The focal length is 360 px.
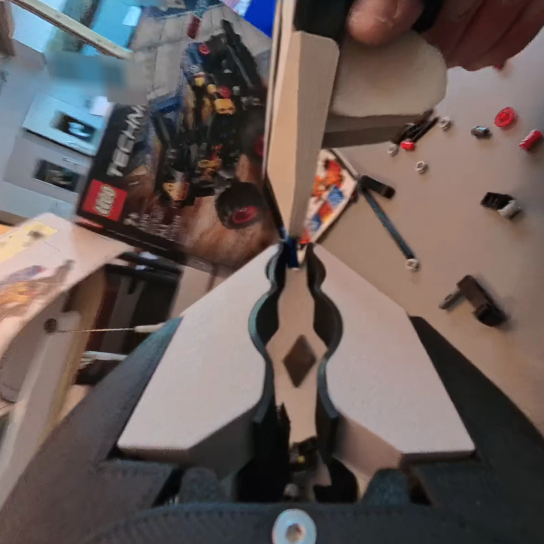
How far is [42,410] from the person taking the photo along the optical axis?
30.6cm

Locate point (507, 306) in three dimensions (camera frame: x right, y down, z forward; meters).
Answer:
(0.118, 0.017, 0.170)

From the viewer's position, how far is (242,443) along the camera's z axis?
0.225ft

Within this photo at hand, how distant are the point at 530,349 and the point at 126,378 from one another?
0.169m

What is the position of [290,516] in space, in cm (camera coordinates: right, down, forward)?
(0.3, 3.5, 5.0)

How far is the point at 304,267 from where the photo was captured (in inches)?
13.38

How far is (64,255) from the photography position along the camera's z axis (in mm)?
329

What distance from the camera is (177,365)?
0.081 m

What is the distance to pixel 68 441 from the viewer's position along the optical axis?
6.7 centimetres

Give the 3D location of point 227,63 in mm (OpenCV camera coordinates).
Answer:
(-45, -218, 389)

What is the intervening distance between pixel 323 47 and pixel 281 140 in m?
0.030

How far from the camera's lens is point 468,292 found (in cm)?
18.2

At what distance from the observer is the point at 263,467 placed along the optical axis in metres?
0.246

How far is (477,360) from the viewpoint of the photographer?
0.174 meters

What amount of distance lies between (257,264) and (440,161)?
0.596 feet
